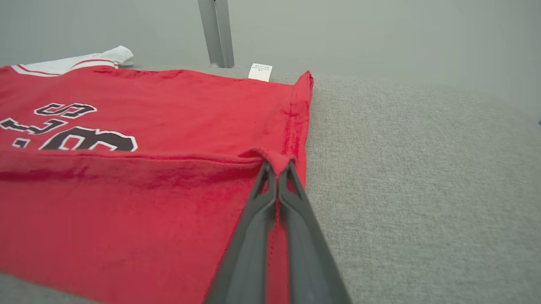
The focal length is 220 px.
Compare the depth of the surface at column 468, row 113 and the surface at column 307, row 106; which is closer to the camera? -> surface at column 307, row 106
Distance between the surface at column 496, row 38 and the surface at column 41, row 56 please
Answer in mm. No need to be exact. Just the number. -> 1330
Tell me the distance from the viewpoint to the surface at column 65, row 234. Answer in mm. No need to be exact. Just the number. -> 129
